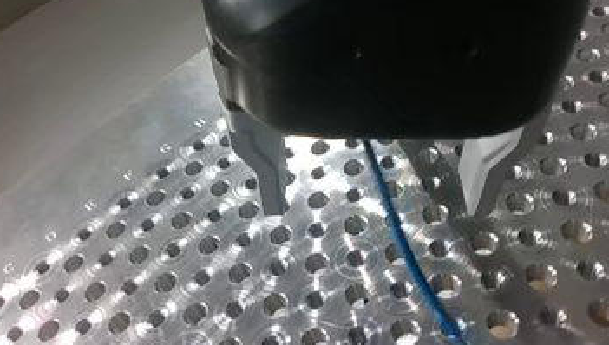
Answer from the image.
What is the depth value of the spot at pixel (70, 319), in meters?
about 0.196 meters

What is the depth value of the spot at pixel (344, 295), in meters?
about 0.171 meters

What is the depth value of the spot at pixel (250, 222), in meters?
about 0.203 meters

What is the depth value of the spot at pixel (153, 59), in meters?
about 1.673 meters

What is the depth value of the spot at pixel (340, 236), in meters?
about 0.187 meters

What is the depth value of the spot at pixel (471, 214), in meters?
about 0.174 meters

